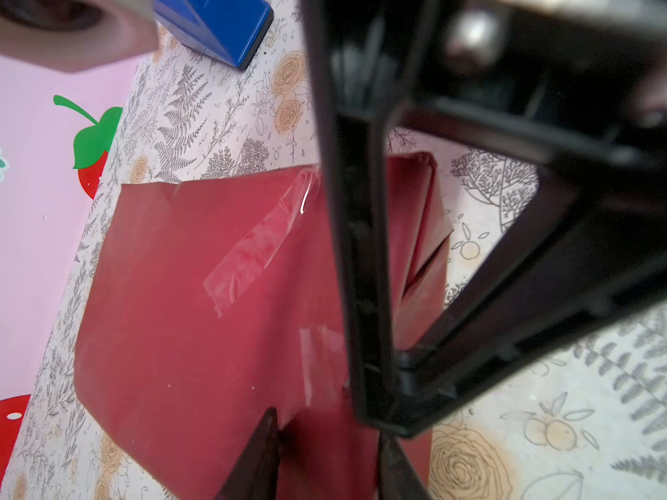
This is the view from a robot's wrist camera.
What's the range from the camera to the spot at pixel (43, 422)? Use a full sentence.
The camera is separated from the spot at pixel (43, 422) by 0.340 metres.
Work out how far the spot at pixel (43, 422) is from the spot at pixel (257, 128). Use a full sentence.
The spot at pixel (43, 422) and the spot at pixel (257, 128) sit about 0.443 metres from each other.
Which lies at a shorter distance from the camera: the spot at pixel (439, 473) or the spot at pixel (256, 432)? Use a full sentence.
Of the spot at pixel (439, 473) and the spot at pixel (256, 432), nearest the camera position is the spot at pixel (256, 432).
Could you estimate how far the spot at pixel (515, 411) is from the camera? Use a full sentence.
Measured from the camera, the spot at pixel (515, 411) is 0.124 metres away.
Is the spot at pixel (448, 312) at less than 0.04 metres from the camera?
nope
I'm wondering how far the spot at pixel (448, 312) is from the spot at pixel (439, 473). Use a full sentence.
The distance from the spot at pixel (439, 473) to the spot at pixel (448, 312) is 0.111 metres.
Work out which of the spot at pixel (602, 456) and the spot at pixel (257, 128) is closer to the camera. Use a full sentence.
Depth-wise, of the spot at pixel (602, 456) and the spot at pixel (257, 128), the nearer is the spot at pixel (602, 456).
